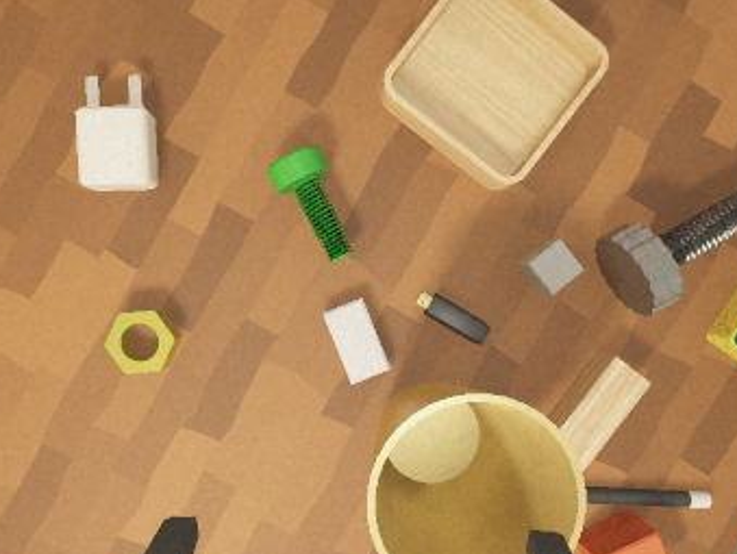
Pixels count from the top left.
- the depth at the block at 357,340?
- 32.8 cm
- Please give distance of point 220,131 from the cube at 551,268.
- 19.3 cm
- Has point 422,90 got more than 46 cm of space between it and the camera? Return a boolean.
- False
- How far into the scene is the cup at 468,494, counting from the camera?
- 31.7 cm
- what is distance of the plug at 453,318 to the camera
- 34.0 cm
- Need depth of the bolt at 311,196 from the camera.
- 31.9 cm
